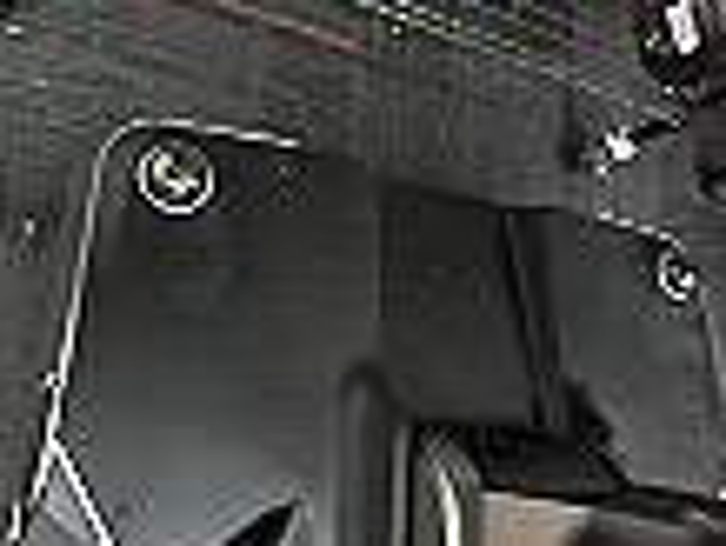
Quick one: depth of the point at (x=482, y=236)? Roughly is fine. It's about 63 cm away.
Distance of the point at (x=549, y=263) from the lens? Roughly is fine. The camera is 60 cm from the point at (x=549, y=263).
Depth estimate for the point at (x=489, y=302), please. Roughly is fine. Maybe 60 cm.
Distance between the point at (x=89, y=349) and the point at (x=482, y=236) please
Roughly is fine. Estimated: 39 cm.
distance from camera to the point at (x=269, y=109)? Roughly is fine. Around 80 cm.
